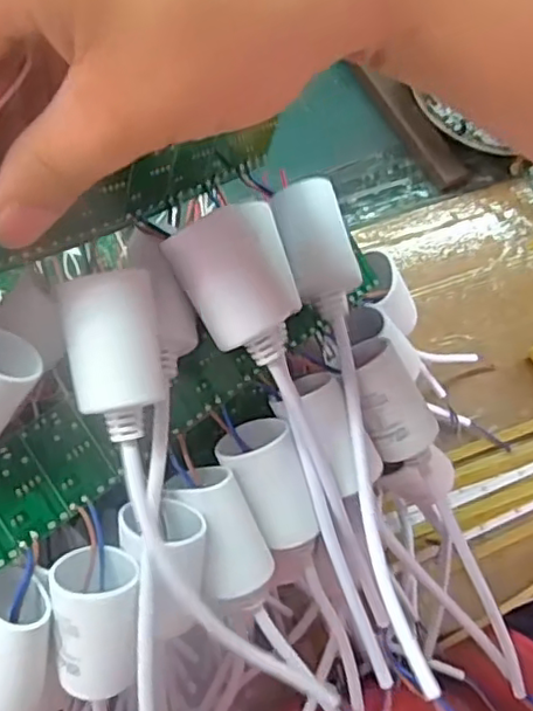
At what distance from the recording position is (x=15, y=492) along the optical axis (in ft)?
0.763

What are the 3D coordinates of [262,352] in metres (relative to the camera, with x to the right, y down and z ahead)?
(-0.003, -0.002, 0.236)

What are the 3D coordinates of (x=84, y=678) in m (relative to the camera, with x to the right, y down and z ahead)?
(-0.061, 0.106, 0.231)

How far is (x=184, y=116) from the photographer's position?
158 mm

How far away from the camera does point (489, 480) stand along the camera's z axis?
0.466 meters

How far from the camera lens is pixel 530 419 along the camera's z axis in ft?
1.615

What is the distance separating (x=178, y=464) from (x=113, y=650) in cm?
6.4

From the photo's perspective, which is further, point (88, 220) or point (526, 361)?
point (526, 361)

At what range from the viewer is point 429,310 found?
0.497m

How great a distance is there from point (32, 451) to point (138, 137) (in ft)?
0.411

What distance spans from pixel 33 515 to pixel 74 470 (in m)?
0.020

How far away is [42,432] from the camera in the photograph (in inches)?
9.37

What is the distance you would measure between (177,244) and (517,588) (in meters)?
0.344

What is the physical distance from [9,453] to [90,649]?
6.9 centimetres

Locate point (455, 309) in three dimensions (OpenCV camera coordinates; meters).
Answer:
(0.127, -0.034, 0.498)

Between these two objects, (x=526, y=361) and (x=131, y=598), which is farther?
(x=526, y=361)

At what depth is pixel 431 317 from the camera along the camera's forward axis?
19.50 inches

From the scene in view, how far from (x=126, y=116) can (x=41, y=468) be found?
5.27 inches

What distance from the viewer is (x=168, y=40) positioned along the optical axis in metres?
0.142

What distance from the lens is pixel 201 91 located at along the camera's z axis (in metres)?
0.151
